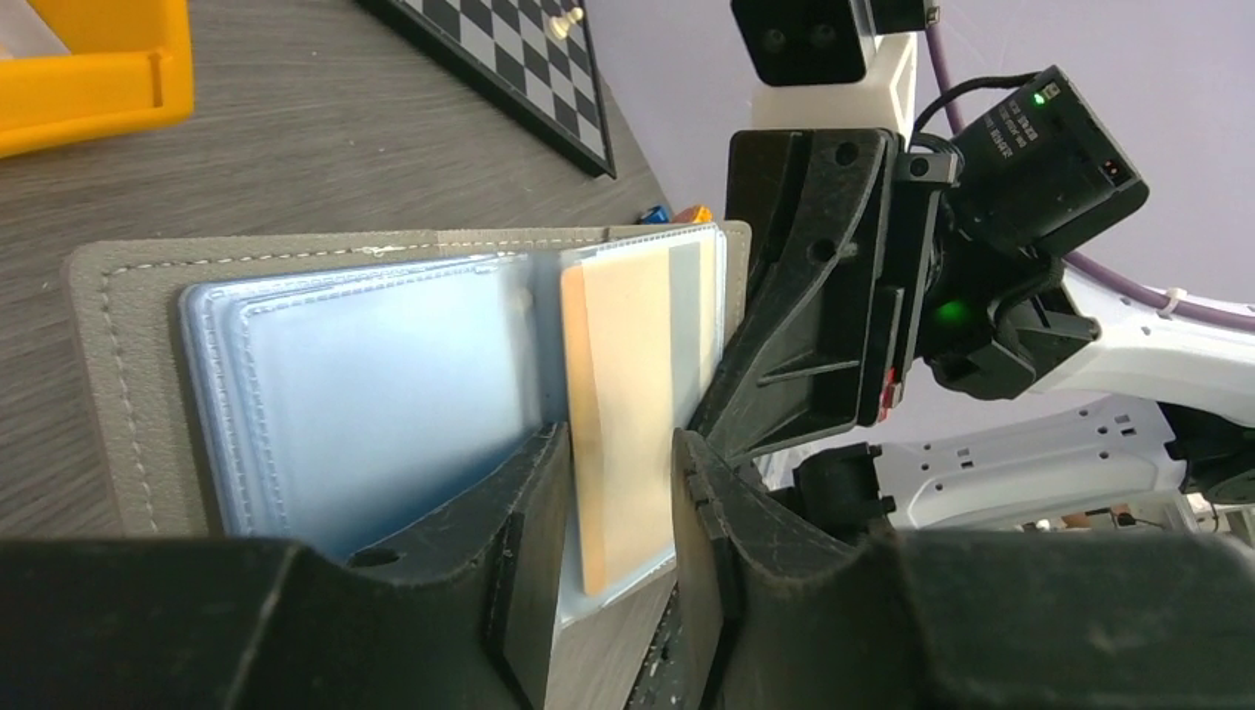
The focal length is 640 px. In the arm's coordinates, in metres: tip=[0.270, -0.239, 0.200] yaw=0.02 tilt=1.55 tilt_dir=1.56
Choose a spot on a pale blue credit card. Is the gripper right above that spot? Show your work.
Pale blue credit card: pixel (370, 398)
Going straight down, the gripper lands at: (597, 441)
Gap right in the picture ≈ -0.055 m
Gap up in the picture ≈ -0.015 m, after correcting for the viewing angle (in raw pixels, the point is above the landing spot)
Picture right, in the arm's axes = (cos(yaw), sin(yaw)) = (cos(0.02), sin(0.02)) = (1.000, 0.020)
Picture up, in the arm's axes = (-sin(yaw), cos(yaw)) = (-0.020, 1.000)
Move = gap right * picture right + gap up * picture up = -0.055 * (1.000, 0.020) + (-0.015) * (-0.020, 1.000) = (-0.055, -0.016) m
Goal = tip + move = (0.270, -0.239) + (-0.055, -0.016) = (0.215, -0.255) m
Distance to move = sqrt((-0.055)^2 + (-0.016)^2) = 0.057 m
Lined up (within 0.02 m)? 0.057 >= 0.02, so no
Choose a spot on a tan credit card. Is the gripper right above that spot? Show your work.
Tan credit card: pixel (631, 386)
Going straight down, the gripper lands at: (597, 441)
Gap right in the picture ≈ 0.003 m
Gap up in the picture ≈ 0.015 m
Picture right, in the arm's axes = (cos(yaw), sin(yaw)) = (cos(0.02), sin(0.02)) = (1.000, 0.020)
Picture up, in the arm's axes = (-sin(yaw), cos(yaw)) = (-0.020, 1.000)
Move = gap right * picture right + gap up * picture up = 0.003 * (1.000, 0.020) + 0.015 * (-0.020, 1.000) = (0.003, 0.015) m
Goal = tip + move = (0.270, -0.239) + (0.003, 0.015) = (0.273, -0.224) m
Distance to move = sqrt(0.003^2 + 0.015^2) = 0.015 m
Lined up (within 0.02 m)? 0.015 < 0.02, so yes
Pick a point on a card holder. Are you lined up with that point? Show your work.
Card holder: pixel (120, 386)
Going straight down, the gripper lands at: (597, 441)
Gap right in the picture ≈ -0.087 m
Gap up in the picture ≈ -0.026 m, after correcting for the viewing angle (in raw pixels, the point is above the landing spot)
Picture right, in the arm's axes = (cos(yaw), sin(yaw)) = (cos(0.02), sin(0.02)) = (1.000, 0.020)
Picture up, in the arm's axes = (-sin(yaw), cos(yaw)) = (-0.020, 1.000)
Move = gap right * picture right + gap up * picture up = -0.087 * (1.000, 0.020) + (-0.026) * (-0.020, 1.000) = (-0.086, -0.028) m
Goal = tip + move = (0.270, -0.239) + (-0.086, -0.028) = (0.184, -0.267) m
Distance to move = sqrt((-0.086)^2 + (-0.028)^2) = 0.090 m
Lined up (within 0.02 m)? 0.090 >= 0.02, so no
